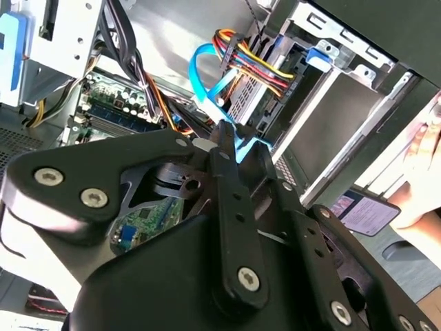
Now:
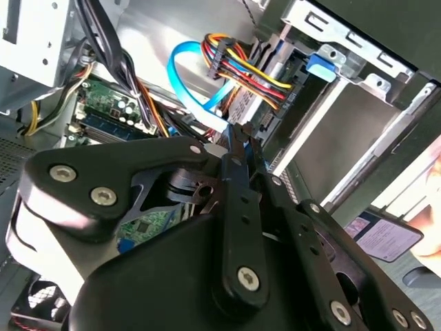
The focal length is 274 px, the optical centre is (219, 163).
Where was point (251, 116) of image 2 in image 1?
[257, 102]
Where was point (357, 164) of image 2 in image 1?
[348, 143]
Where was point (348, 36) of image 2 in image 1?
[342, 33]
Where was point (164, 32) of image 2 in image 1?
[164, 25]
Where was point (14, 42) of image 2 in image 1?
[50, 39]
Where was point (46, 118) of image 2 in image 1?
[50, 111]
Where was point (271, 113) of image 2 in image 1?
[274, 100]
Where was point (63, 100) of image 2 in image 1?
[67, 92]
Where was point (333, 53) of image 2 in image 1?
[329, 47]
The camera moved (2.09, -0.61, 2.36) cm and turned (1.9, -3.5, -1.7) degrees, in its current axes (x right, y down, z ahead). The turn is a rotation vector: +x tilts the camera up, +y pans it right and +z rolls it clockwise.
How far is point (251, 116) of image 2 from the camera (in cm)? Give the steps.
Match in image 1: (257, 102)
Lens distortion: small
Without the rotation = (257, 102) rotated by (-1.9, 3.5, 1.7) degrees = (276, 112)
Shift in x = 276 − 251 = 25 px
Pixels from centre = 276 − 219 = 57 px
Depth = (focal length × move right − pixels from centre × move ahead) / shift = (274 × 2.09 − 57 × 2.36) / 25 = (572.66 − 134.52) / 25 = 438.14 / 25 = 17.5 cm
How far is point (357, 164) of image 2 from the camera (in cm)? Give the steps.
Match in image 1: (348, 143)
Lens distortion: small
Without the rotation = (348, 143) rotated by (-1.9, 3.5, 1.7) degrees = (369, 156)
Shift in x = 369 − 357 = 12 px
Pixels from centre = 369 − 219 = 150 px
Depth = (focal length × move right − pixels from centre × move ahead) / shift = (274 × 2.09 − 150 × 2.36) / 12 = (572.66 − 354) / 12 = 218.66 / 12 = 18.2 cm
